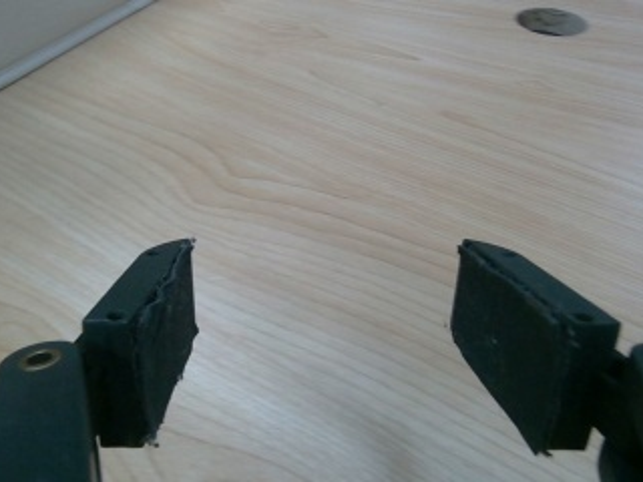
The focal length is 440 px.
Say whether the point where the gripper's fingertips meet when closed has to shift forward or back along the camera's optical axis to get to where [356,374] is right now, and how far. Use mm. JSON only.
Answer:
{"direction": "forward", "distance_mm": 40}

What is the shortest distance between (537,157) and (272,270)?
151 millimetres

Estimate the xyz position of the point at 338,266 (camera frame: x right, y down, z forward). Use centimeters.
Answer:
(0.7, 1.0, 18.4)

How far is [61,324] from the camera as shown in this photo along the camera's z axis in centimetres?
16.1

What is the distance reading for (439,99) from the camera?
0.27 meters

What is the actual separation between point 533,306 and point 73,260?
17.8cm

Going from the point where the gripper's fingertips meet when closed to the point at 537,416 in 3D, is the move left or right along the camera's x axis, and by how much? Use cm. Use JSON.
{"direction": "right", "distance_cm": 3.7}

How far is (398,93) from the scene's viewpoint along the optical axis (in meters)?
0.27

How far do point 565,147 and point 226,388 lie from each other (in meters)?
0.21

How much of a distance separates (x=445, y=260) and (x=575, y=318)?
116 mm

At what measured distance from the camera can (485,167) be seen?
0.23m

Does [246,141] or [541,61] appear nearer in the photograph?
[246,141]

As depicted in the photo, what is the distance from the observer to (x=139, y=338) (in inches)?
2.61

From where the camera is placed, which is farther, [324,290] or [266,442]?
[324,290]

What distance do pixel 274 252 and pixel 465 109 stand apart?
15.1cm

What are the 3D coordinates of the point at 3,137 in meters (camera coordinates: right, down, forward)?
(-0.187, -0.061, 0.240)

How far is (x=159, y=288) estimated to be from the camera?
7.7 centimetres

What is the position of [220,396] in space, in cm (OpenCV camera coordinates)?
(-3.5, 5.3, 14.5)

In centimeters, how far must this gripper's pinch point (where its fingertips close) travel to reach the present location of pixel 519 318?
4.8

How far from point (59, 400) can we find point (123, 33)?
35.0 centimetres

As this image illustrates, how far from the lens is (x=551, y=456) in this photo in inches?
5.41

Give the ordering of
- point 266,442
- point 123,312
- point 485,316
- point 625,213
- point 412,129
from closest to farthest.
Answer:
1. point 123,312
2. point 485,316
3. point 266,442
4. point 625,213
5. point 412,129

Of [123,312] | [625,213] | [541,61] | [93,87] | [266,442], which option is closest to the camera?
[123,312]

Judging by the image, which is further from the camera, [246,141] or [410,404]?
[246,141]

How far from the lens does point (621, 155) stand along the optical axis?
0.23m

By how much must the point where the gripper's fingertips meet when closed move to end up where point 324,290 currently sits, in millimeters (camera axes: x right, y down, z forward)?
(1, 13, 63)

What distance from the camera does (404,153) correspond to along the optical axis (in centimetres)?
23.3
